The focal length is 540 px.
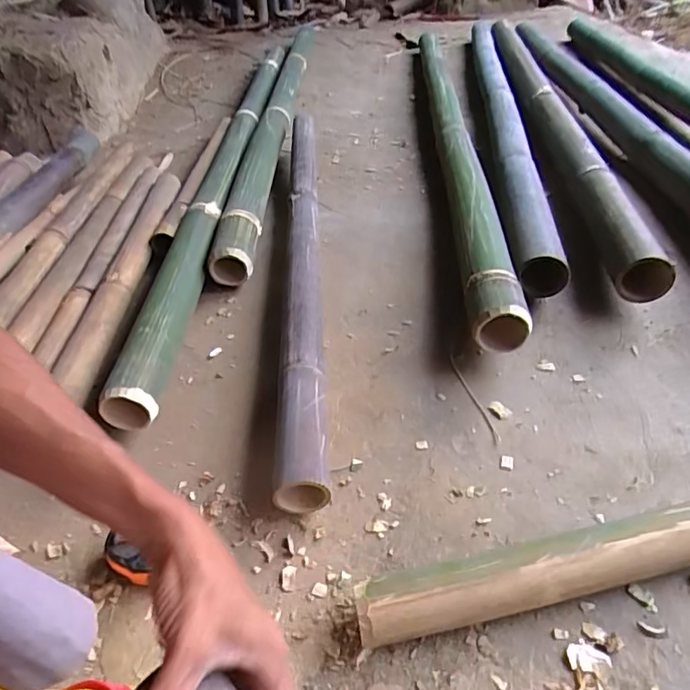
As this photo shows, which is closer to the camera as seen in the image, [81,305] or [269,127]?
[81,305]

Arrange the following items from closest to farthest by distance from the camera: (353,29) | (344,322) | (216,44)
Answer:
(344,322) < (353,29) < (216,44)

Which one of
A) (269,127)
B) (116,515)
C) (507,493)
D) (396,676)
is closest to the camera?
(116,515)

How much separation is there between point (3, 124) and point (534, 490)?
58.72 inches

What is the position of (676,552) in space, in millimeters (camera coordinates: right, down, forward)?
(270, 169, 439)

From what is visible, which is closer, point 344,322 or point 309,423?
point 309,423

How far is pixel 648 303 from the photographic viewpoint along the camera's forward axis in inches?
26.52

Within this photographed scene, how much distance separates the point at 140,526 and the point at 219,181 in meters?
0.82

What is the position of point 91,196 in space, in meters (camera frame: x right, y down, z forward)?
(-0.476, -0.280, 1.014)

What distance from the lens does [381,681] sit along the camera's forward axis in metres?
0.43

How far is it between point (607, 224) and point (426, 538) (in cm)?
44.9

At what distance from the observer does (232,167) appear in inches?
40.72

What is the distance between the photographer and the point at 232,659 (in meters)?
0.28

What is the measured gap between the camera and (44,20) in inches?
64.21

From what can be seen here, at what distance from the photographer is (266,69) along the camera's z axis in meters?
1.63

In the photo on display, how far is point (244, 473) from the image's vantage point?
0.58m

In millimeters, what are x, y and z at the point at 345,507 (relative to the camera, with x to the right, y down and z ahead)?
(0, 163, 542)

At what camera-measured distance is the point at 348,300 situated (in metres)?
0.79

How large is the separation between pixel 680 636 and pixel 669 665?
25 mm

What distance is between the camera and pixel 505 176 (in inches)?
31.41

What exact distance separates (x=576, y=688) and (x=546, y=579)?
79mm

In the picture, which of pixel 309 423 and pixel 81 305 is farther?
pixel 81 305

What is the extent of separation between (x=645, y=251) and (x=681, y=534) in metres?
0.33
